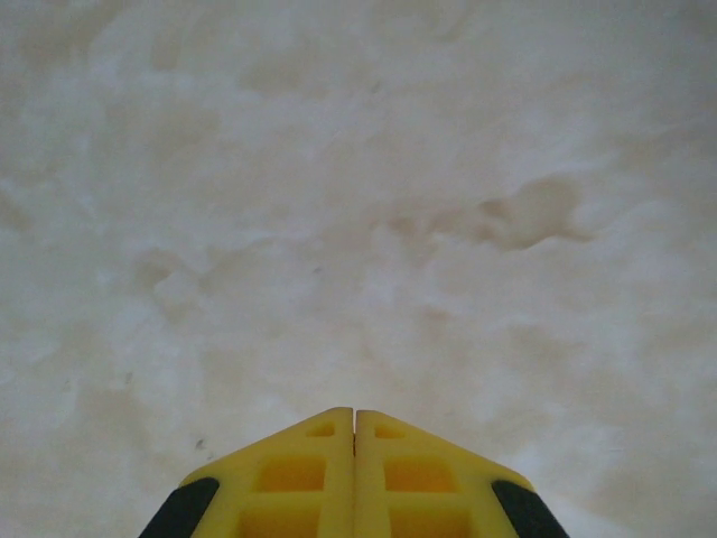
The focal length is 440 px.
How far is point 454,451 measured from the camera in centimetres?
7.3

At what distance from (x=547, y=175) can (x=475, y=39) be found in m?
0.061

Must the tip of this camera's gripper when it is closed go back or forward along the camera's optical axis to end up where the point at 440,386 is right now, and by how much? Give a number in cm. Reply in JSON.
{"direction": "forward", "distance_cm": 7.5}

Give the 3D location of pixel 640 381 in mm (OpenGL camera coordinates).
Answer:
(114, -43, -172)

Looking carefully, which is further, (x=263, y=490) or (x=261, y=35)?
(x=261, y=35)

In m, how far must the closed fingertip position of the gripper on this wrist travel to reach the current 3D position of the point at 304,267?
0.085

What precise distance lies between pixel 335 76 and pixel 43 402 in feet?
0.546

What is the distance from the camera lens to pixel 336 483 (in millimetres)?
63

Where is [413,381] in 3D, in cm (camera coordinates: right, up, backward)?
(2.4, -4.2, -16.9)

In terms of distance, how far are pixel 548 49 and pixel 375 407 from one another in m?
0.156

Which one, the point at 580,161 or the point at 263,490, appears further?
the point at 580,161

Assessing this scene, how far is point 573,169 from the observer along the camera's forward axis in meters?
0.173

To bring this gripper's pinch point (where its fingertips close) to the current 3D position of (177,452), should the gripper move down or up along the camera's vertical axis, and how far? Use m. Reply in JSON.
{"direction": "down", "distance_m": 0.033}

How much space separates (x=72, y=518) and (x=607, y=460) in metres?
0.206

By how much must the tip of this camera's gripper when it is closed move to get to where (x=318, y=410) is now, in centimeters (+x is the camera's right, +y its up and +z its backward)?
(-1.3, -1.8, -7.4)

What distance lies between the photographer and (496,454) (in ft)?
0.555

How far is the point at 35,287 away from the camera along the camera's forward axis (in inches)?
6.50

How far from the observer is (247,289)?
0.168 m

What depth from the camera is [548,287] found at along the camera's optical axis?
17.1 cm

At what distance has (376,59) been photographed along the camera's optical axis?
0.171 meters

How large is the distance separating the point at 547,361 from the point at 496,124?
0.094 meters

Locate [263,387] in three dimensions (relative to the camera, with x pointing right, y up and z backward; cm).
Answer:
(-3.3, -4.3, -16.7)

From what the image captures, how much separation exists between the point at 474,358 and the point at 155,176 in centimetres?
14.1

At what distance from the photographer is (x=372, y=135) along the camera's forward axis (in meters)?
0.170
